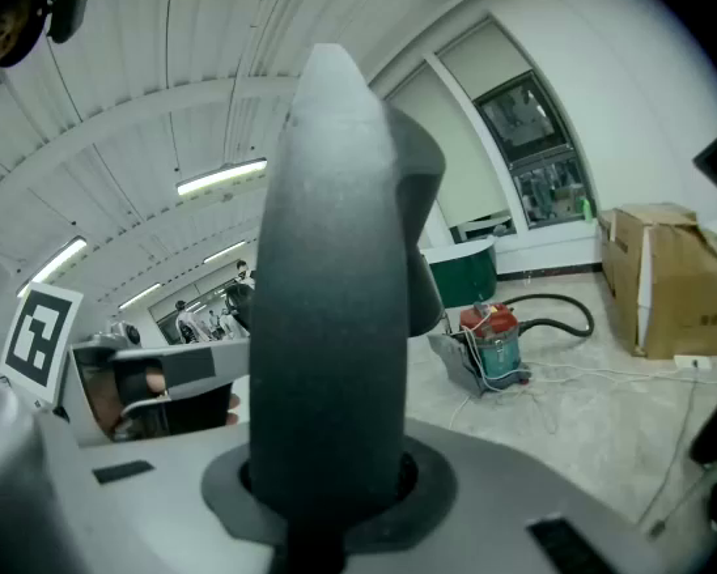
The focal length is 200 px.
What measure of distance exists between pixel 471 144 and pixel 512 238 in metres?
1.035

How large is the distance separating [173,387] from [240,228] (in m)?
5.360

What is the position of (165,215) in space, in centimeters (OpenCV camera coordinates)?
(-276.4, -114.3, 205.6)

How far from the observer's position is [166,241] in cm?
267.8

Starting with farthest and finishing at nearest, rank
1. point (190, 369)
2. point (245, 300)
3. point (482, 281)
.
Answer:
point (482, 281)
point (245, 300)
point (190, 369)

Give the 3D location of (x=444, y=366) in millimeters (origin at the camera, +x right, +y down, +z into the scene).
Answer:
(601, 538, 1258)

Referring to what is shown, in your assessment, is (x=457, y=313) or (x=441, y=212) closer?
(x=457, y=313)

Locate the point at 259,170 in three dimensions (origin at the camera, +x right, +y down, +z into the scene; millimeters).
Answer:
(-1551, -1938, 2770)

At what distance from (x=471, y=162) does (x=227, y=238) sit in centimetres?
515.5

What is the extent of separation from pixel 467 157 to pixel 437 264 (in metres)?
1.228

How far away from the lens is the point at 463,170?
1.908 m

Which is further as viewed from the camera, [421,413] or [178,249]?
[178,249]

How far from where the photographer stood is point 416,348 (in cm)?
160.1

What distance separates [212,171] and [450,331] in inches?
106.41

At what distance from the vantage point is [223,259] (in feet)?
16.394

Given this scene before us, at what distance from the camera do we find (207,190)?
2.379 meters

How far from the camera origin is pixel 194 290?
4.765m

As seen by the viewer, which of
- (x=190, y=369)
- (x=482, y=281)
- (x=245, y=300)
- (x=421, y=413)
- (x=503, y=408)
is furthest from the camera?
(x=482, y=281)

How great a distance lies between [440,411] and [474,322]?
20.38 inches

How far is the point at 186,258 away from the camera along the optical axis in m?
3.783

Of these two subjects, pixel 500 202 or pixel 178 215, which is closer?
pixel 500 202

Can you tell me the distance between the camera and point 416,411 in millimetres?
994

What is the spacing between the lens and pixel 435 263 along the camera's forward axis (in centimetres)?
185.4
